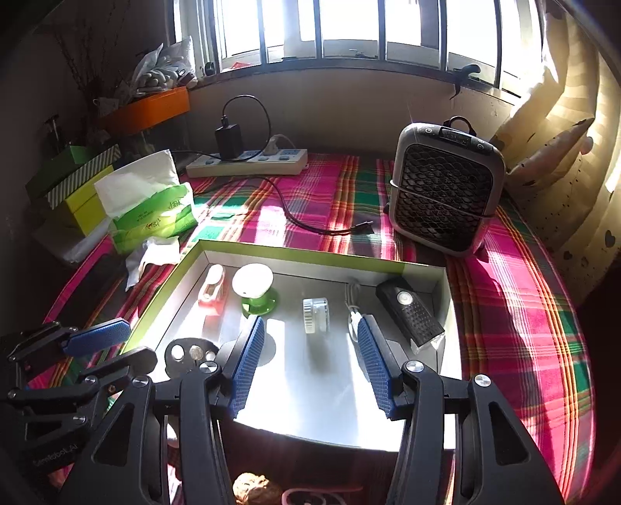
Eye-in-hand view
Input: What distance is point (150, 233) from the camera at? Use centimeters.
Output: ~27.1 cm
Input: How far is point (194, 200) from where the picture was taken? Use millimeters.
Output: ~370 mm
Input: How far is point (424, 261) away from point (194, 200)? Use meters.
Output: ~0.364 m
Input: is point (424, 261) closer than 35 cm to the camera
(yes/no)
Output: Yes
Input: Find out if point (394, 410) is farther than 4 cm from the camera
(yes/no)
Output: Yes
